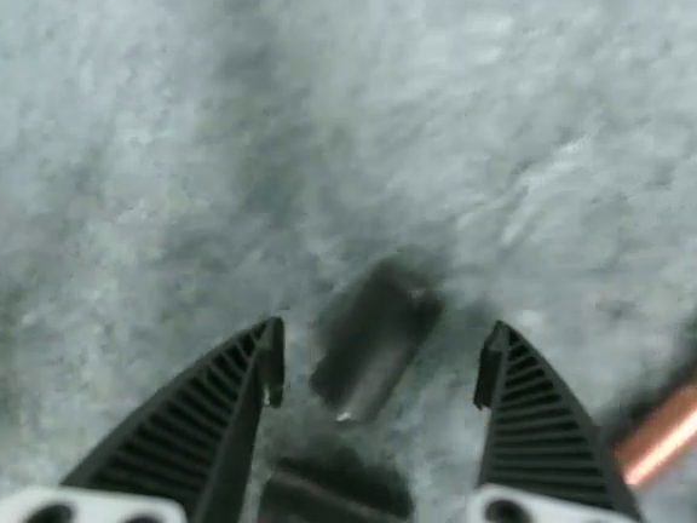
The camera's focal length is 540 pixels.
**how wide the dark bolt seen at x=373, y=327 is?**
0.019m

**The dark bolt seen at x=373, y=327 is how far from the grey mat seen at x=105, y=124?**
0.113m

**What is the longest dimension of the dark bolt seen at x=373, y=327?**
0.035m

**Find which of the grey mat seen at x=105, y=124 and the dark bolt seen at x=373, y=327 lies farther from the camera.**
The grey mat

